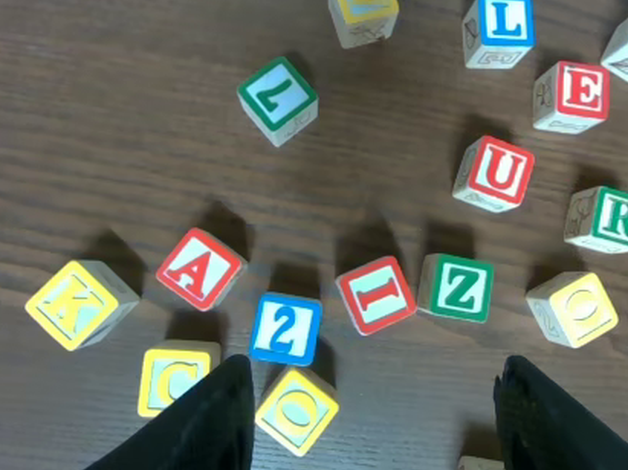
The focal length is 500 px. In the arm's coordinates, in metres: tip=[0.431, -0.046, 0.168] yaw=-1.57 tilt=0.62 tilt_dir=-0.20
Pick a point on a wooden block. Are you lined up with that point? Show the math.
Wooden block: at (298, 408)
Spot straight below the gripper: (323, 322)
Error right in the image ≈ -0.011 m
Error up in the image ≈ -0.037 m
Image right, in the arm's axes = (cos(yaw), sin(yaw)) = (cos(-1.57), sin(-1.57)) = (0.001, -1.000)
Image up, in the arm's axes = (-sin(yaw), cos(yaw)) = (1.000, 0.001)
Move = error right × image right + error up × image up = -0.011 × (0.001, -1.000) + (-0.037) × (1.000, 0.001) = (-0.037, 0.011) m
Target = tip + move = (0.431, -0.046) + (-0.037, 0.011) = (0.394, -0.035) m
Length of the move = √((-0.037)² + 0.011²) = 0.039 m
Lined up (within 0.02 m)? 0.039 ≥ 0.02, so no
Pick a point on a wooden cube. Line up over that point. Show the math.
Wooden cube: at (362, 5)
Spot straight below the gripper: (323, 322)
Error right in the image ≈ 0.015 m
Error up in the image ≈ 0.163 m
Image right, in the arm's axes = (cos(yaw), sin(yaw)) = (cos(-1.57), sin(-1.57)) = (0.001, -1.000)
Image up, in the arm's axes = (-sin(yaw), cos(yaw)) = (1.000, 0.001)
Move = error right × image right + error up × image up = 0.015 × (0.001, -1.000) + 0.163 × (1.000, 0.001) = (0.163, -0.015) m
Target = tip + move = (0.431, -0.046) + (0.163, -0.015) = (0.594, -0.061) m
Length of the move = √(0.163² + (-0.015)²) = 0.164 m
Lined up to begin with (within 0.02 m)? 0.164 ≥ 0.02, so no
